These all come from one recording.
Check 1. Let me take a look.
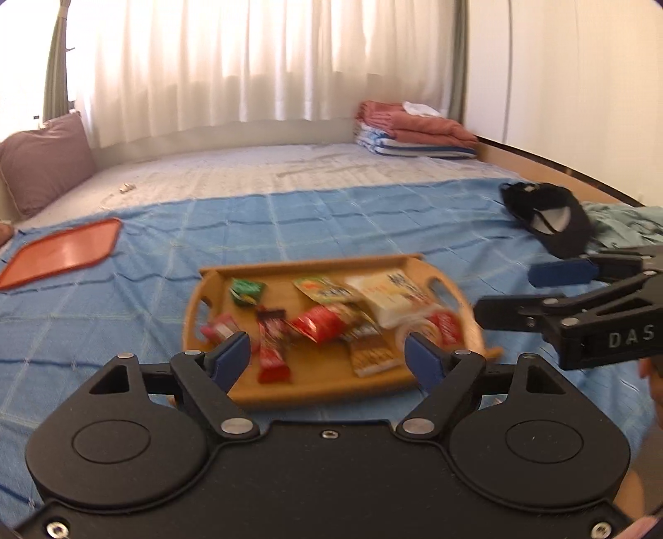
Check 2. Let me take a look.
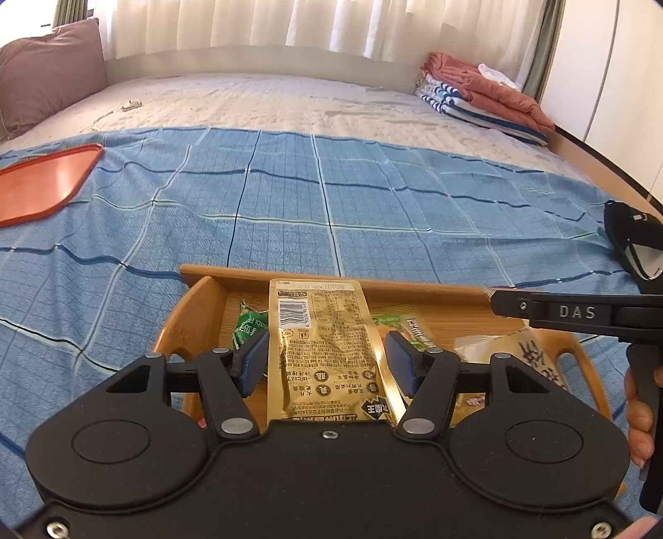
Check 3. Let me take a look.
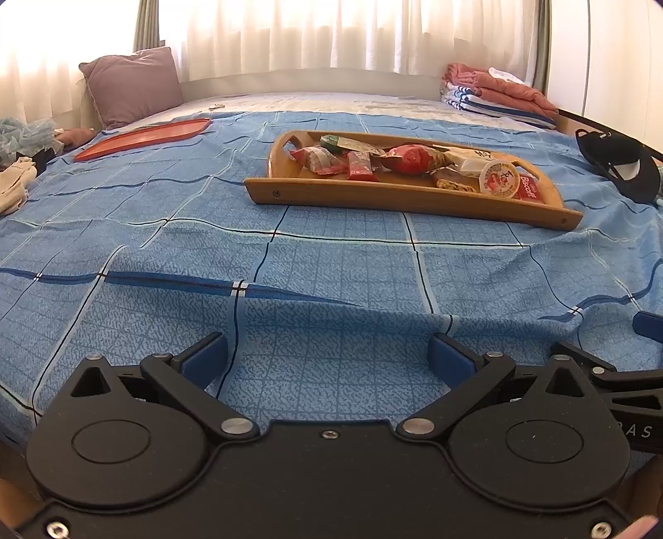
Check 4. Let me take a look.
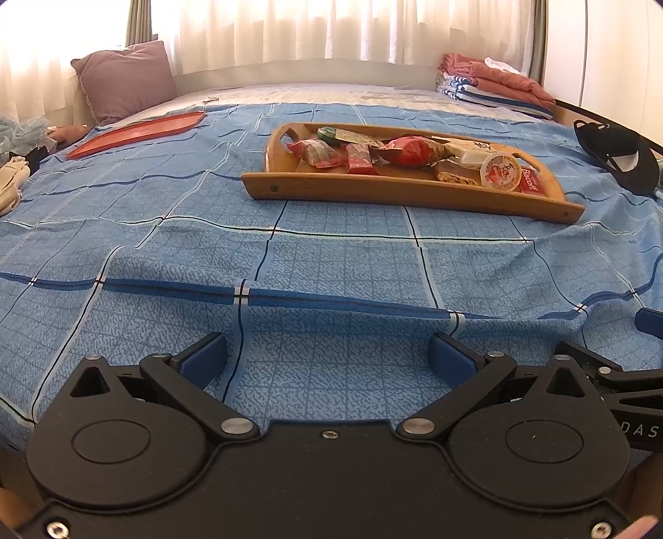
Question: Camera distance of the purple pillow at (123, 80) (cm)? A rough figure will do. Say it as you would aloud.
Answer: One hundred centimetres.

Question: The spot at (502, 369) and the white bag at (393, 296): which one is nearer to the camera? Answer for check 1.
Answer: The spot at (502, 369).

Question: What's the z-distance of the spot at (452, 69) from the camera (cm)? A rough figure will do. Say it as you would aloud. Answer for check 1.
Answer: One hundred fifty-five centimetres.

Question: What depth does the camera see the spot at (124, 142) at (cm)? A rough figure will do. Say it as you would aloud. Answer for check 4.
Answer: Fifty-four centimetres.

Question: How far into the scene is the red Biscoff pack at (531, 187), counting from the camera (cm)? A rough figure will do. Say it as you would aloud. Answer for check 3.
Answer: Thirty-two centimetres.

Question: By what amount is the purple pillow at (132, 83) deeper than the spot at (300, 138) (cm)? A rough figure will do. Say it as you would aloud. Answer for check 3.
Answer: Sixty-two centimetres.

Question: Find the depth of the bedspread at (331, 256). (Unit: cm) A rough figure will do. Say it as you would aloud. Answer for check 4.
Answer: Twenty-one centimetres.

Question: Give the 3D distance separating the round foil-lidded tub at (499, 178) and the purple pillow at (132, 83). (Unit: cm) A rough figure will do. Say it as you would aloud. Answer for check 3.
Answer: One hundred fifty-three centimetres.

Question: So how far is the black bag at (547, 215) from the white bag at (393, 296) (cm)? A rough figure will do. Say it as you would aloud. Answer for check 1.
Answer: Sixty-six centimetres.

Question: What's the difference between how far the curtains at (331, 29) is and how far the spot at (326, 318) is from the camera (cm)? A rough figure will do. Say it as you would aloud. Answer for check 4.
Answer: One hundred sixteen centimetres.

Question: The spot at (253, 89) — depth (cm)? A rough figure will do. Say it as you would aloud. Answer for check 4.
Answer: One hundred thirty-two centimetres.

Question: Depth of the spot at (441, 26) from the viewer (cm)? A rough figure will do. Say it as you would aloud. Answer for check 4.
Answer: One hundred twenty-nine centimetres.

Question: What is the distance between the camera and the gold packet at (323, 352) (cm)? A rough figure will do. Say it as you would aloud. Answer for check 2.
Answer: Fifteen centimetres.

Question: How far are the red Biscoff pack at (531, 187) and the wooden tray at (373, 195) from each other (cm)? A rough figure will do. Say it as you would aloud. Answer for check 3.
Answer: Twenty-one centimetres.

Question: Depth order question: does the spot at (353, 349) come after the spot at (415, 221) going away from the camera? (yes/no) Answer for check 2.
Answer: No.

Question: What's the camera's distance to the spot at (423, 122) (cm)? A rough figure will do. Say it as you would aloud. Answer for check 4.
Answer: Sixty-five centimetres.

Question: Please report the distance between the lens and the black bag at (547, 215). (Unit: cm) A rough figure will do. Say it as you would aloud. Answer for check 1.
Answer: Seventy-three centimetres.

